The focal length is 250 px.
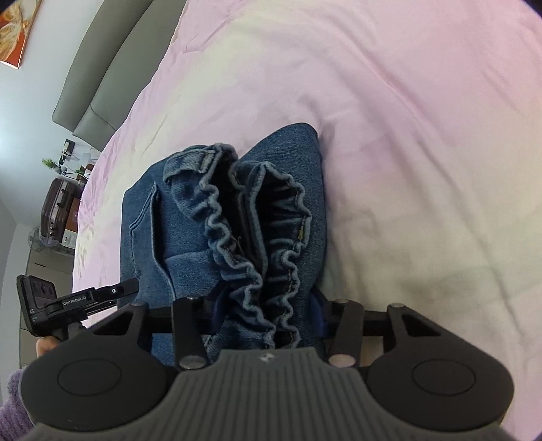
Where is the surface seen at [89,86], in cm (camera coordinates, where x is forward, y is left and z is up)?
(102.7, 103.3, 83.0)

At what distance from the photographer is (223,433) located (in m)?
0.04

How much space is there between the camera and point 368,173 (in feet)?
0.53

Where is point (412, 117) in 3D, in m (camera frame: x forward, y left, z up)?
(0.144, -0.101, 0.078)

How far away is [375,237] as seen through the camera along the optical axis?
5.88 inches

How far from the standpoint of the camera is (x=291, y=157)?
0.17 m

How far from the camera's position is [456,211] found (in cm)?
11.5

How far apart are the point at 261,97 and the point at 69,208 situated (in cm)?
254.7

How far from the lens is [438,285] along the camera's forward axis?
113 millimetres

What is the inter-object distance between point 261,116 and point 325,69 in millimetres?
87

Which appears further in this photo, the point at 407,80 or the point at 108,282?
the point at 108,282

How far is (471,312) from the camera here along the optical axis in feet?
0.31

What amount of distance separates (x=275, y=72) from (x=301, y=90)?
0.07 metres

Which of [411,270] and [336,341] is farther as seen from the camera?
[411,270]

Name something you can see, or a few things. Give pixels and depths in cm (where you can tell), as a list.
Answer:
- pink sheet (406,118): 14.8 cm
- gathered waistband (250,244): 13.1 cm
- pants (190,231)

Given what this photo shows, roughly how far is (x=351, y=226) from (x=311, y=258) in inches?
1.72

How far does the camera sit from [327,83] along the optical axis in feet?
0.68
